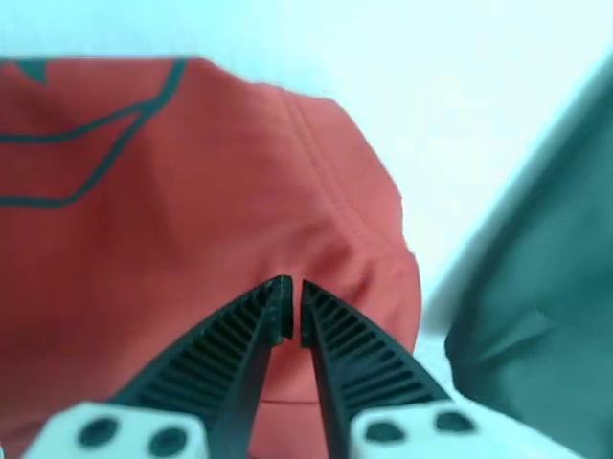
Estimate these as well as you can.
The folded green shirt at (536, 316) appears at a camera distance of 15 centimetres.
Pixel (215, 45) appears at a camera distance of 15 centimetres.
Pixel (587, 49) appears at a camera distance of 16 centimetres.
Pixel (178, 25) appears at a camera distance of 15 centimetres.
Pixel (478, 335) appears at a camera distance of 15 centimetres.
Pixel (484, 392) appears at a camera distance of 14 centimetres.
